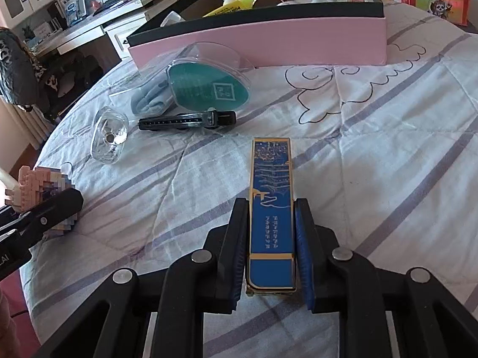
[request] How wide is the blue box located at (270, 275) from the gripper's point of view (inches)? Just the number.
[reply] 0.7
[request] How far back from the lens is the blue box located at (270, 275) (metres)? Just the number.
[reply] 0.085
